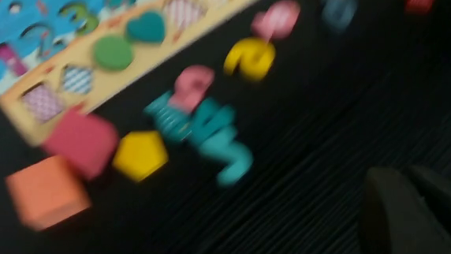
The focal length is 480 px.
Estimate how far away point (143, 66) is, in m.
0.405
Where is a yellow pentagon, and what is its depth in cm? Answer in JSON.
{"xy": [141, 154], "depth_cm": 36.4}
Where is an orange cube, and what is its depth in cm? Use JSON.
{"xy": [46, 193], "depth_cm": 32.7}
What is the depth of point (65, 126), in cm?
34.8
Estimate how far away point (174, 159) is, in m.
0.366
